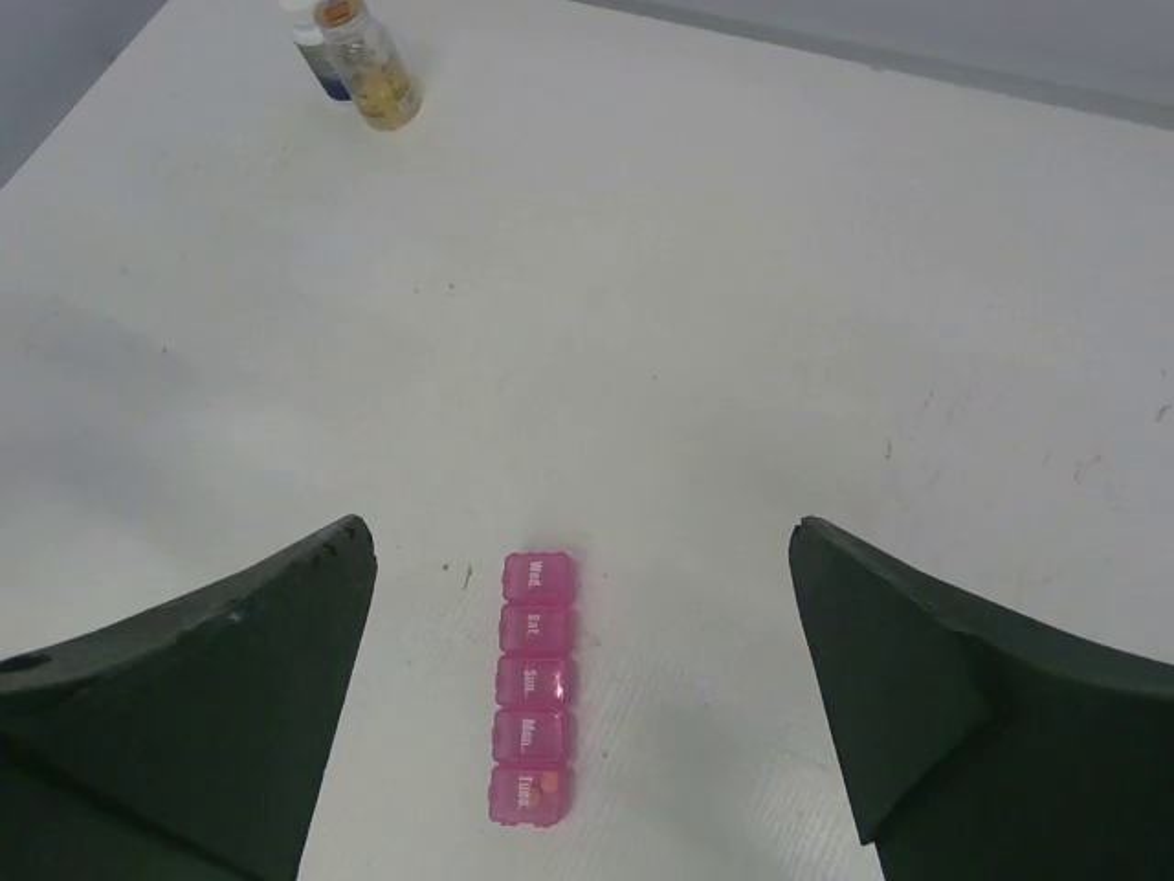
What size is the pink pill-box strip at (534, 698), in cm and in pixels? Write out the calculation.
Actual size ≈ 14.0 cm
Edges: (527, 822), (544, 553)
Size in the image = √((544 − 527)² + (822 − 553)²) = 270 px
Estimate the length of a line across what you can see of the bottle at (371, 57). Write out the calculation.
Actual size ≈ 4.7 cm
Edges: (340, 75), (393, 45)
Size in the image = √((393 − 340)² + (75 − 45)²) = 61 px
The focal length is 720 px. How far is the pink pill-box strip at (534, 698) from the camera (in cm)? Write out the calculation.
Depth = focal length × actual size ÷ size in the image = 720 × 14.0 ÷ 270 = 37.3 cm
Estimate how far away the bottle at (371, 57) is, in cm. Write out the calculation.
Depth = focal length × actual size ÷ size in the image = 720 × 4.7 ÷ 61 = 55.5 cm
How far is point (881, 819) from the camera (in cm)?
10.4
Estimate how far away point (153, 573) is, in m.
0.48
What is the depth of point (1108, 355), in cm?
41.8
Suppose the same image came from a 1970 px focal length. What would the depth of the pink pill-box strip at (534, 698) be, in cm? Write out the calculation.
Depth = focal length × actual size ÷ size in the image = 1970 × 14.0 ÷ 270 = 102.1 cm
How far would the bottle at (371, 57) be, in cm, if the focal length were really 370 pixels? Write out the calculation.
Depth = focal length × actual size ÷ size in the image = 370 × 4.7 ÷ 61 = 28.5 cm
